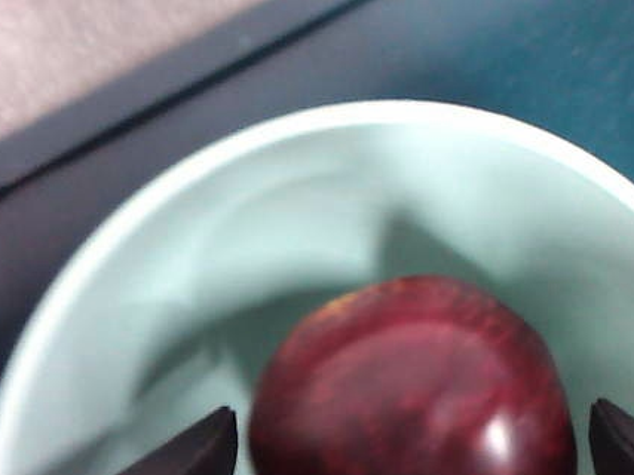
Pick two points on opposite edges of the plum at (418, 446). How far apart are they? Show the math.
Real size ≈ 5.2 cm
Endpoints: (250, 446), (575, 446)
Size in the image = 575 - 250 = 325 px
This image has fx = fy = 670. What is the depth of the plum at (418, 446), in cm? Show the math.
Depth = focal length · real size / size in the image = 670 · 5.2 / 325 = 10.7 cm
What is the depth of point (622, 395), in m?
0.138
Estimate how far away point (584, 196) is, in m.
0.120
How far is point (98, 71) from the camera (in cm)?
16.0
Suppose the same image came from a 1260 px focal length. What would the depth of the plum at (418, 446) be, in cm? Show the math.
Depth = focal length · real size / size in the image = 1260 · 5.2 / 325 = 20.2 cm
